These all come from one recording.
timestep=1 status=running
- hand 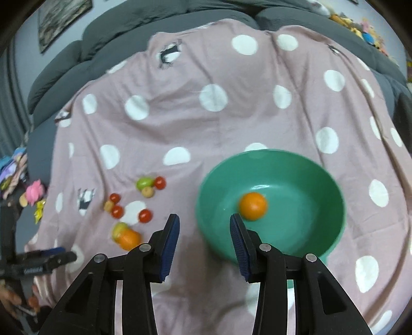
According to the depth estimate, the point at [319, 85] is 29.3 cm from the camera.
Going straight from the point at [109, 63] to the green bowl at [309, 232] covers 76.8 cm.
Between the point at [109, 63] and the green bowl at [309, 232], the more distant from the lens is the point at [109, 63].
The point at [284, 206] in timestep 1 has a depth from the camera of 25.1 cm.
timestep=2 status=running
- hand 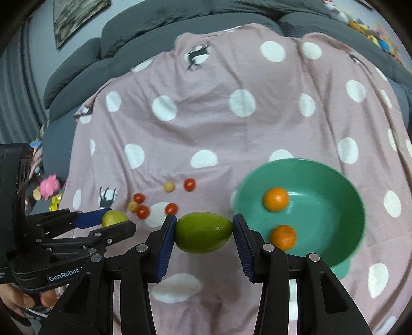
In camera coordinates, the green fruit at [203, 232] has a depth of 10.1 cm.
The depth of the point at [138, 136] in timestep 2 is 41.0 cm.
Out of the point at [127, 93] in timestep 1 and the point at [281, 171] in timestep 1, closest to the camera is the point at [281, 171] in timestep 1.
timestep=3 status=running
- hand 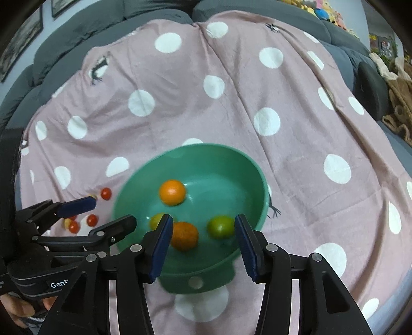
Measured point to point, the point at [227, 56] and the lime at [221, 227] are 41.2 cm apart.
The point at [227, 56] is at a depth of 33.4 cm.
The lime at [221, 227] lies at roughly 19.8 cm from the camera.
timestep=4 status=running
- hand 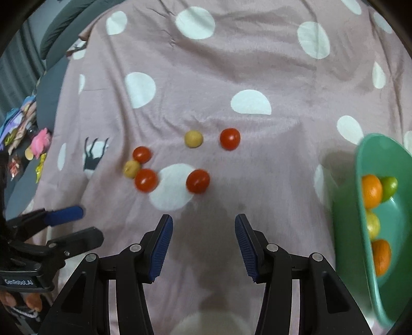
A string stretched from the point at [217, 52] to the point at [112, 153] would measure 22.9 cm.
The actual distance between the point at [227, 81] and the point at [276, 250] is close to 25.9 cm.
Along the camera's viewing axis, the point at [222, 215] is 16.3 cm out.
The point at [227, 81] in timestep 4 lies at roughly 23.5 cm from the camera.
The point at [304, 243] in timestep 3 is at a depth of 18.9 cm.
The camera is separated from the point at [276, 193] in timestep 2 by 25.0 cm.
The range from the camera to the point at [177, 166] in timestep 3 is 27.4 cm.
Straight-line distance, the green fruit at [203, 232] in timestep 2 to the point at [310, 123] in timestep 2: 43.4 cm.
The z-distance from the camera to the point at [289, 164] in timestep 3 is 29.2 cm.
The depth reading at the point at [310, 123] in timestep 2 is 35.7 cm.
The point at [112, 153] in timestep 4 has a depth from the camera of 21.2 cm.
